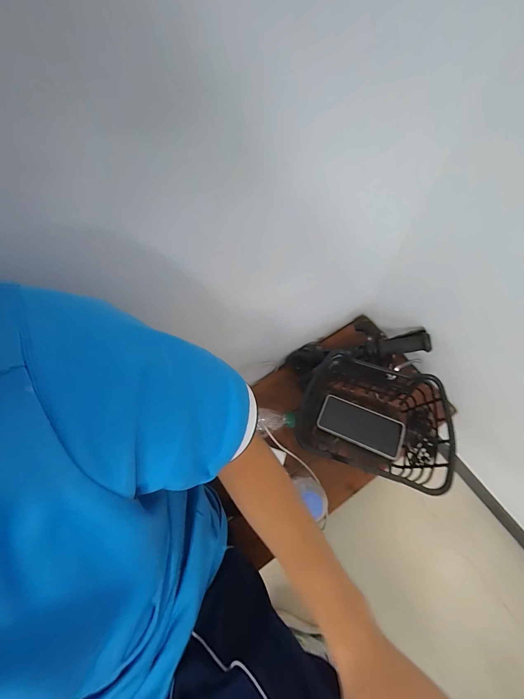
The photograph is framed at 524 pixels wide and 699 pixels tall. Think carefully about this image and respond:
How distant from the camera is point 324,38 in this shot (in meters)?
0.18

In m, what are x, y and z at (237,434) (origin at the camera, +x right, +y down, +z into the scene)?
(-0.020, 0.069, 0.226)

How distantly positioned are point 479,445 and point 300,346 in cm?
50.8

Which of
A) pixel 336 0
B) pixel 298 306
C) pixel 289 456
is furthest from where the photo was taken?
pixel 289 456

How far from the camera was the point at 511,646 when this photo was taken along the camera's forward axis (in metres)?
0.57

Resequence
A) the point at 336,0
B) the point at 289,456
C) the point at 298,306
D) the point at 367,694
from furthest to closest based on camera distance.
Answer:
the point at 289,456, the point at 298,306, the point at 367,694, the point at 336,0

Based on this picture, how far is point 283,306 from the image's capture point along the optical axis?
1.536 feet

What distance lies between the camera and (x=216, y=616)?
357mm

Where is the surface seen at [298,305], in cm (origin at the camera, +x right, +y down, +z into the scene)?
(6.4, -7.7, 49.6)

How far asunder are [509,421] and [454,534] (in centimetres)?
28.3

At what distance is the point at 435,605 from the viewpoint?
60.0cm

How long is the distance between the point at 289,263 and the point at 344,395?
1.224ft

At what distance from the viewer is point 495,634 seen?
58.1 cm

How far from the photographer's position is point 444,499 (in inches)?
25.78

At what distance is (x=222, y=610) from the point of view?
0.36 metres

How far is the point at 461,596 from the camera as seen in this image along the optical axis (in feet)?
1.96

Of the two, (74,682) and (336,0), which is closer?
(336,0)

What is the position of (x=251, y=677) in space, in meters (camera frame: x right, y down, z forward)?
(-0.011, 0.328, 0.281)

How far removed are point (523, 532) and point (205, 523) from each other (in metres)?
0.73

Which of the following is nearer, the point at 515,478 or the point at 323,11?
the point at 323,11

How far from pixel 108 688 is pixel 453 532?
0.68 metres

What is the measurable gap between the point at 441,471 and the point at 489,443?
0.35 meters

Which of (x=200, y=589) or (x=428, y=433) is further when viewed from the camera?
(x=428, y=433)
